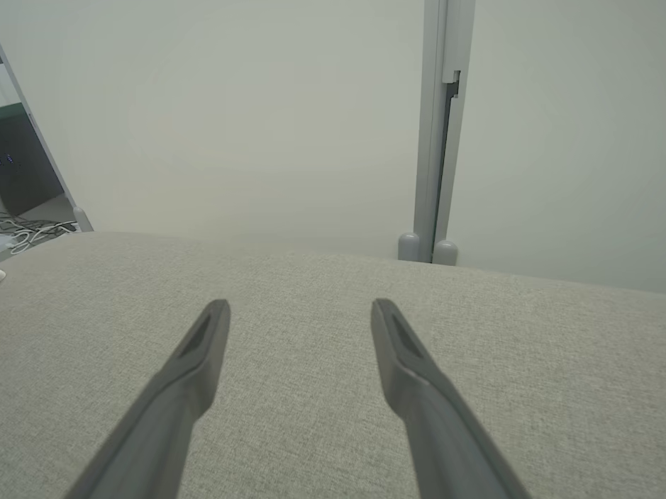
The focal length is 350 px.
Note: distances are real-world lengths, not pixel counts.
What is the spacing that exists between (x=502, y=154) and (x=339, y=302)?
0.39 metres

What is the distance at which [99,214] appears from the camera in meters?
0.96

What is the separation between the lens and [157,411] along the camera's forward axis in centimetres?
6.2

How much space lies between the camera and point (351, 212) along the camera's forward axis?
69.5cm

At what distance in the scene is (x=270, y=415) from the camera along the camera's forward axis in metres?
0.20

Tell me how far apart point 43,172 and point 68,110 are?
52.82 inches

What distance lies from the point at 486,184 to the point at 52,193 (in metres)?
2.20

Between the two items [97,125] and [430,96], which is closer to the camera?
[430,96]

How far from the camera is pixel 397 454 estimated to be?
0.17m

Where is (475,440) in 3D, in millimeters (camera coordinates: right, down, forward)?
(26, 35, 64)

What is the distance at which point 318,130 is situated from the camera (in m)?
0.64

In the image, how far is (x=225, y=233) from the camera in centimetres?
83.7

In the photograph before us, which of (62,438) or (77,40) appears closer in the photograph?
(62,438)

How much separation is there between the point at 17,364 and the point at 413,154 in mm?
582

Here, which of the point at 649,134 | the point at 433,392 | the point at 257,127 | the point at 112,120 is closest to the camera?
the point at 433,392

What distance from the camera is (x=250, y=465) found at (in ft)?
0.56

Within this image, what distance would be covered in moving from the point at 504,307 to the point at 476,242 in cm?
36.1

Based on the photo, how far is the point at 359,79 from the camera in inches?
22.67

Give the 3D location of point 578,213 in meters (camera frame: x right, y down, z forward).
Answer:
(0.356, -0.051, 0.550)

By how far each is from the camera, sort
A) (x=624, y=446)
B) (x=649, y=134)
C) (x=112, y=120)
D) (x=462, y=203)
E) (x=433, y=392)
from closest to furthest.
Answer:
(x=433, y=392), (x=624, y=446), (x=649, y=134), (x=462, y=203), (x=112, y=120)

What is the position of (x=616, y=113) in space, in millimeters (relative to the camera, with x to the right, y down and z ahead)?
(354, -169, 478)

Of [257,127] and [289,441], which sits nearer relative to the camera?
[289,441]

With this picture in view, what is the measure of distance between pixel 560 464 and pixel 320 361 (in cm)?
13.8
